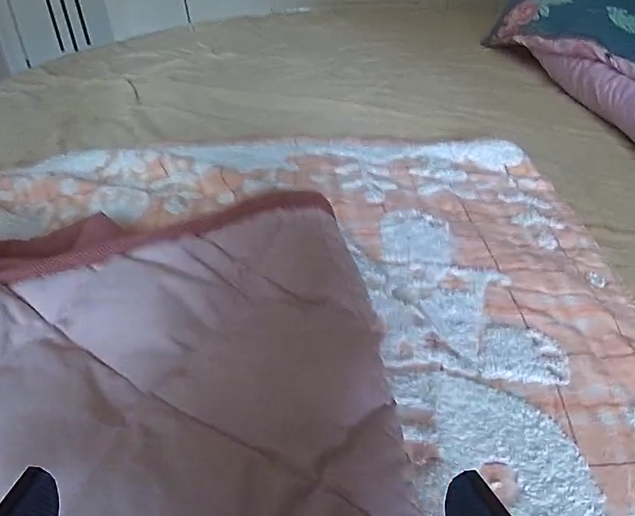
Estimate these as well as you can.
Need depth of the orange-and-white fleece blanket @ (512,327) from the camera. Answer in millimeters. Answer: Looks like 303 millimeters.
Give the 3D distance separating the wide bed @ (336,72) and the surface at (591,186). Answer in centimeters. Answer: Estimated: 47 centimeters.
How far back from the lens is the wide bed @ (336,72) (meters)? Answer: Around 0.80 meters.
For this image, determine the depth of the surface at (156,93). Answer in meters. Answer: Around 0.78 meters.
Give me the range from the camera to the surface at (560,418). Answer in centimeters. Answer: 24 centimeters from the camera.
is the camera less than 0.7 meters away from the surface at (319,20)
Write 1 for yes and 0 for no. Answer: 0
